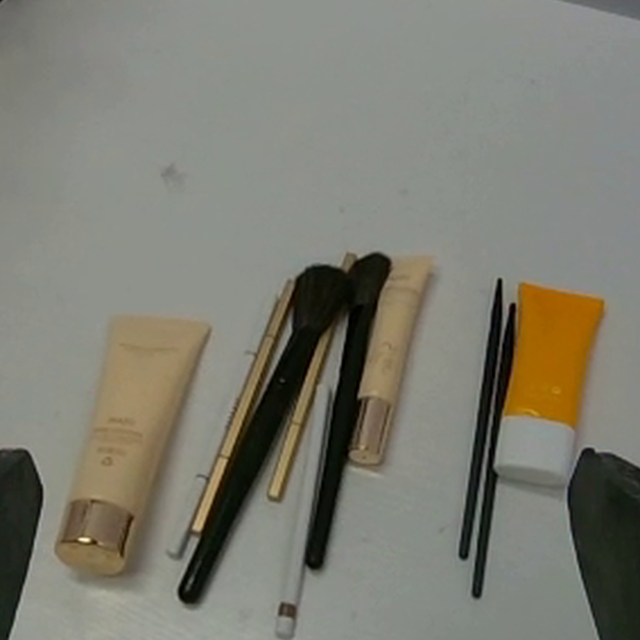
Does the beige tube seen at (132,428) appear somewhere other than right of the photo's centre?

Yes

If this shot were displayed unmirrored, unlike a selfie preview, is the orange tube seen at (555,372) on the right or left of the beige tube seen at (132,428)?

Right

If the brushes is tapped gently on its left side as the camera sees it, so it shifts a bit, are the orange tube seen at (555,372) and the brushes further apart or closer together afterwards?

Closer together

